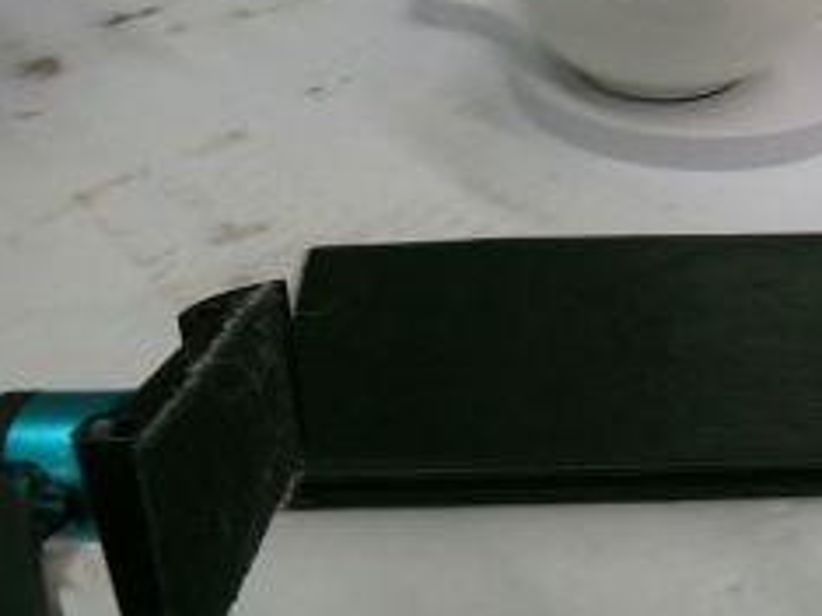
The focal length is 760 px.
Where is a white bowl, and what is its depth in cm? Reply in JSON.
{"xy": [669, 29], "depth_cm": 27.6}
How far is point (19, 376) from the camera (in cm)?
23.6
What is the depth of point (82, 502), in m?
0.08
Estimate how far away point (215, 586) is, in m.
0.08
